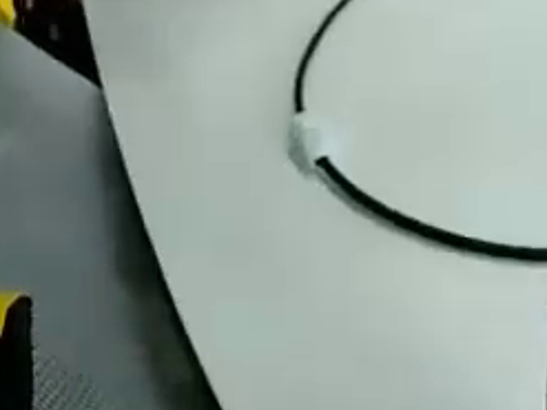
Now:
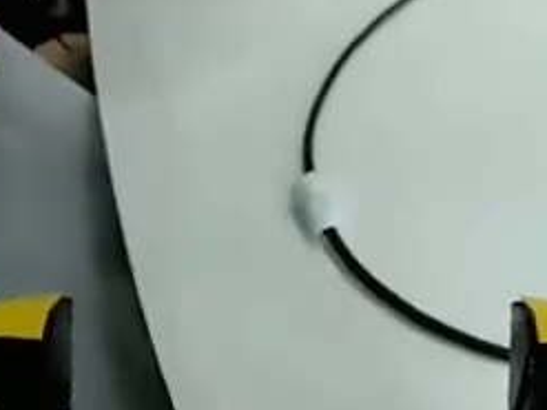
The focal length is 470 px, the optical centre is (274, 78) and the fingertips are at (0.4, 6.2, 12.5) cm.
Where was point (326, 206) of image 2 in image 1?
[318, 140]
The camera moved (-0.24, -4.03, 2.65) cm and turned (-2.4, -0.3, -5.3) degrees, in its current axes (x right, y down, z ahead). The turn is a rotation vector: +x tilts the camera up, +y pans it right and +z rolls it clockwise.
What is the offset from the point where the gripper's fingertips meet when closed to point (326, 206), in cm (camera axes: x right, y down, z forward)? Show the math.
In image 1: (318, 140)
Lens distortion: small
With the camera's turn undone = (318, 140) rotated by (2.4, 0.3, 5.3) degrees = (315, 124)
Shift in y = 124 - 206 = -82 px
Pixels from centre = 124 - 78 = 46 px
Depth = (focal length * move down - pixels from centre * move ahead) / shift = (470 * (-4.03) - 46 * 2.65) / (-82) = (-1894.1 - 121.9) / (-82) = -2016 / (-82) = 24.6 cm
Right of the camera ~ 2.8 cm
Down from the camera ~ 6.9 cm
Offset = (right, down, depth) - fingertips = (2.8, 6.9, 24.6) - (0.4, 6.2, 12.5) = (2.4, 0.7, 12.1) cm
Between the fingers? no
